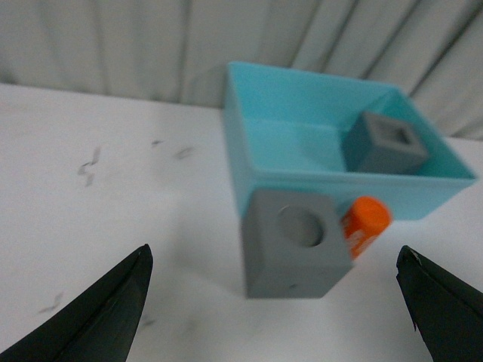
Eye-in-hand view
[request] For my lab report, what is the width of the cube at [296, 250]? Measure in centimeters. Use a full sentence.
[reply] Width-wise, the cube at [296, 250] comes in at 11.1 cm.
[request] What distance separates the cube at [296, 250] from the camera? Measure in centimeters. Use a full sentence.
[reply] Along the camera's viewing axis, the cube at [296, 250] is 28.4 cm out.
